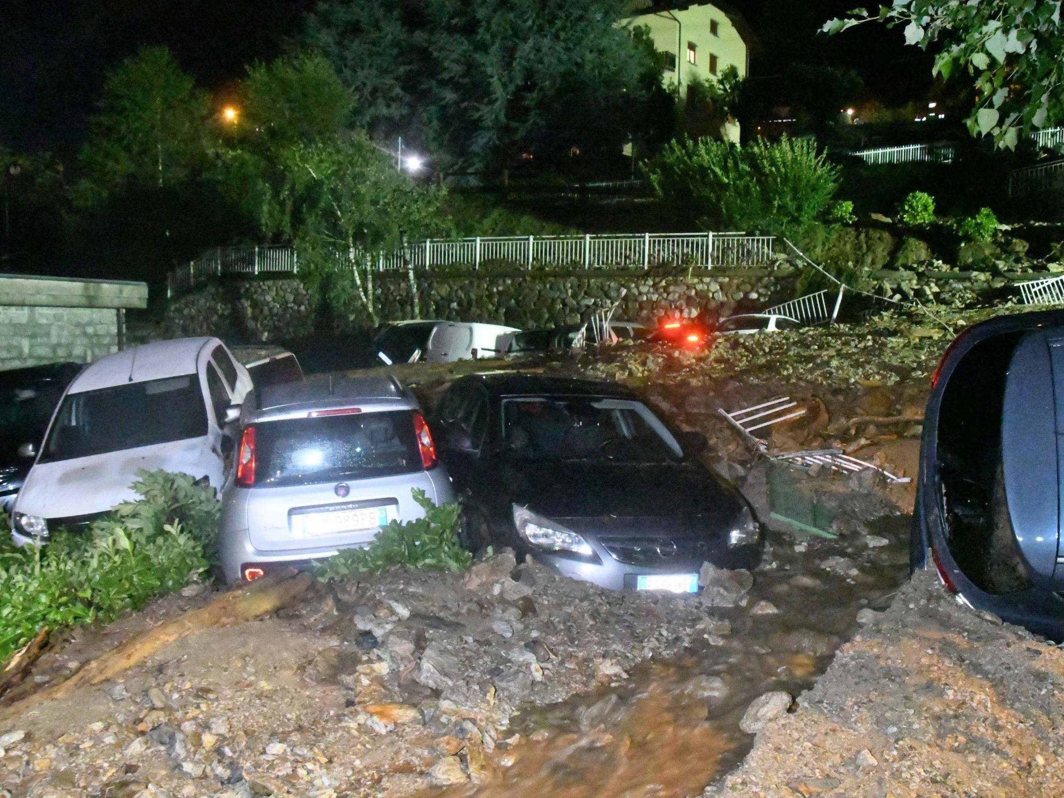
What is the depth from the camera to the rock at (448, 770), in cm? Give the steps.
Edges: (429, 775), (467, 775)
Physical size across the view ≈ 16.1 cm
Size in pixels = 467 - 429 = 38 px
Focal length ≈ 990 px
Depth = focal length * physical size / size in pixels = 990 * 16.1 / 38 = 419.4 cm
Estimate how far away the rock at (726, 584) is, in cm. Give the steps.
Edges: (699, 583), (753, 583)
Physical size across the view ≈ 33.3 cm
Size in pixels = 753 - 699 = 54 px
Depth = focal length * physical size / size in pixels = 990 * 33.3 / 54 = 610.5 cm
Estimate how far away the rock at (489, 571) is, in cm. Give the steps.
Edges: (463, 585), (515, 557)
Physical size across the view ≈ 34.7 cm
Size in pixels = sqrt((515 - 463)^2 + (585 - 557)^2) = 59 px
Depth = focal length * physical size / size in pixels = 990 * 34.7 / 59 = 582.3 cm
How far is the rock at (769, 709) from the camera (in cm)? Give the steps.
Edges: (739, 727), (788, 693)
Physical size across the view ≈ 26.5 cm
Size in pixels = sqrt((788 - 739)^2 + (727 - 693)^2) = 60 px
Depth = focal length * physical size / size in pixels = 990 * 26.5 / 60 = 437.2 cm
